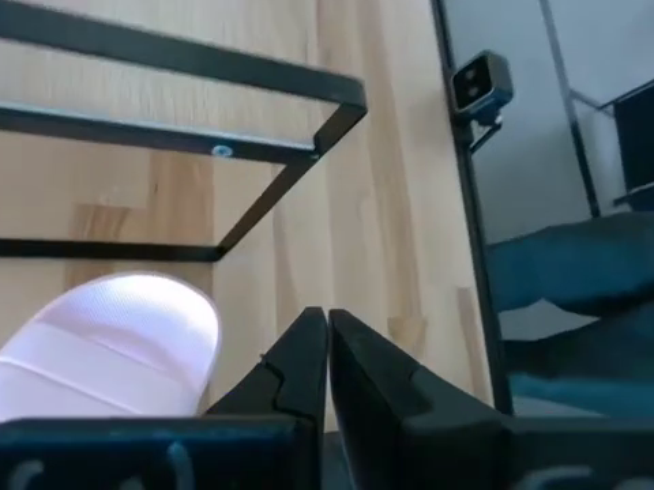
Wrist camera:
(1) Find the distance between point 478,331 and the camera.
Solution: 0.381 meters
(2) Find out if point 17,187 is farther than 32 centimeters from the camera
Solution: no
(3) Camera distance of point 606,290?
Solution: 0.834 meters
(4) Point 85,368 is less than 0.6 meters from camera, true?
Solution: yes
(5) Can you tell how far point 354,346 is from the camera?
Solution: 0.082 meters
